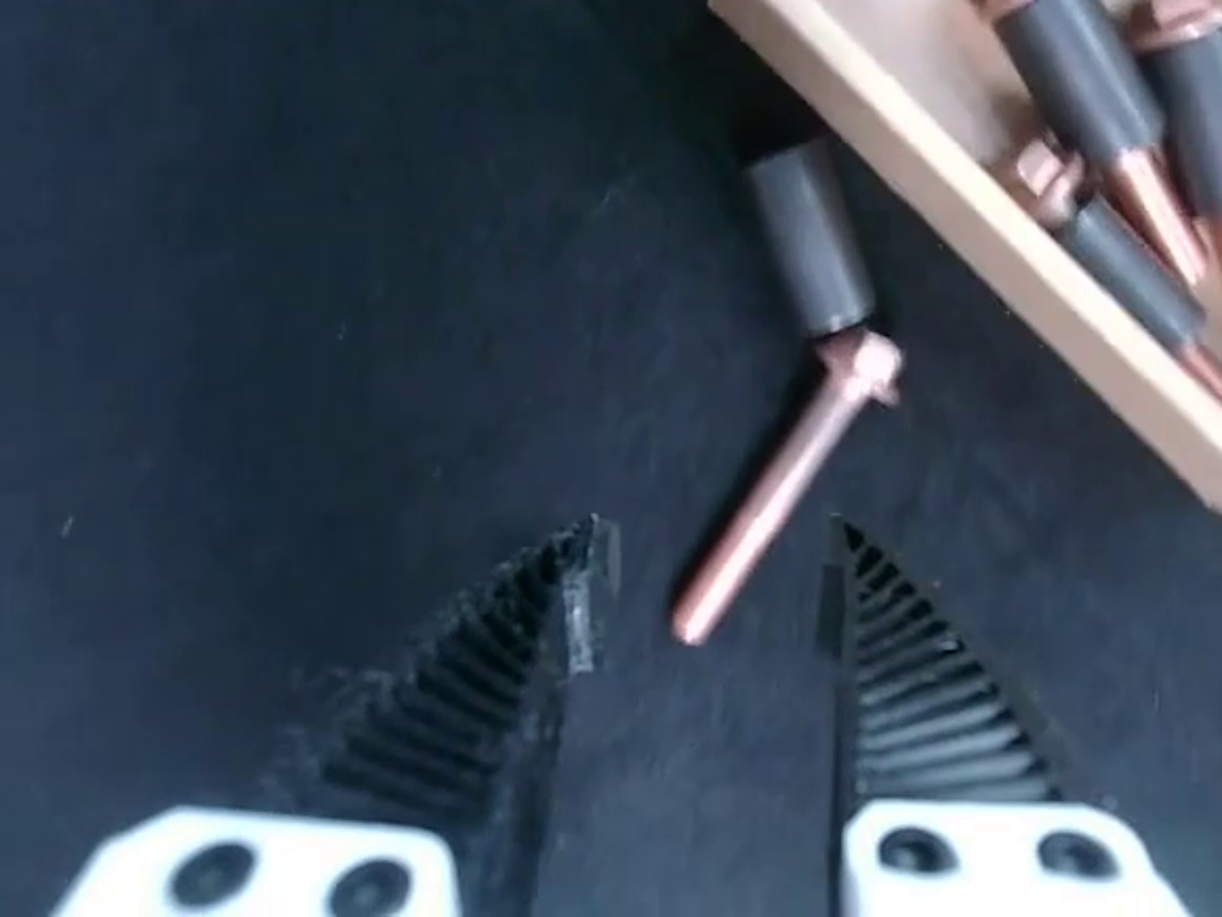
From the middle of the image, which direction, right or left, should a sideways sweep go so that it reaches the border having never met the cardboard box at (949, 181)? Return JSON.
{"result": "left"}
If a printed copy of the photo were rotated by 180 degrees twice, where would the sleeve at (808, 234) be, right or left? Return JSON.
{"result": "right"}
